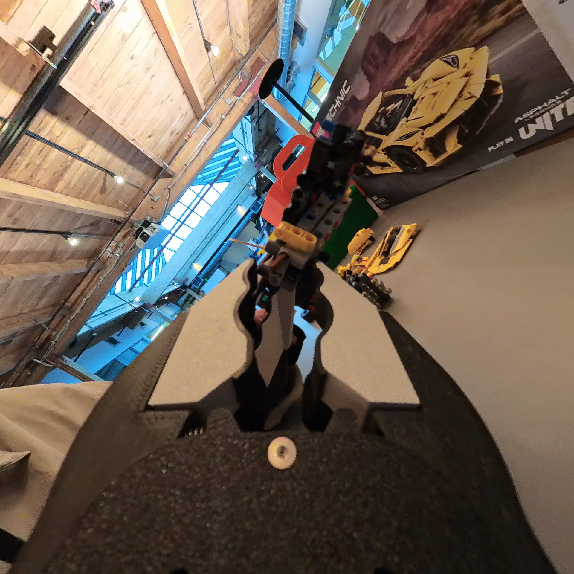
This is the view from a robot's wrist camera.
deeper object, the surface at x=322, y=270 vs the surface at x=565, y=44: The surface at x=565, y=44
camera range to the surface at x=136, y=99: 3.320 meters
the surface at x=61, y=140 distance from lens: 2.849 meters
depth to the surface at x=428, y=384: 0.067 meters
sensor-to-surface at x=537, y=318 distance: 0.170 meters
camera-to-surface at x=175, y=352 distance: 0.077 meters
